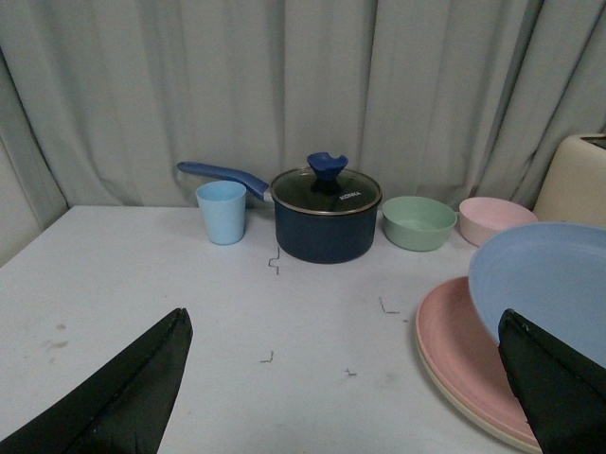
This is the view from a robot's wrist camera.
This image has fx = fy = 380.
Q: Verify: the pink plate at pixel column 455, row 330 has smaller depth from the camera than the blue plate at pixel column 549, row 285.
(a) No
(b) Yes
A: (a)
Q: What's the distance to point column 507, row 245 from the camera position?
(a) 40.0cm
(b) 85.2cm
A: (a)
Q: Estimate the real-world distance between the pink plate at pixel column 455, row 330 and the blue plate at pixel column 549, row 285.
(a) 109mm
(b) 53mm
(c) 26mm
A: (a)
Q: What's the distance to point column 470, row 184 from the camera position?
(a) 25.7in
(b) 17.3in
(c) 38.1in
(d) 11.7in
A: (a)
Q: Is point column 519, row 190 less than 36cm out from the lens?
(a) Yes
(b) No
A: (b)
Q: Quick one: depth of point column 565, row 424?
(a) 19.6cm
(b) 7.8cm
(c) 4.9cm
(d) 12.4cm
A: (b)
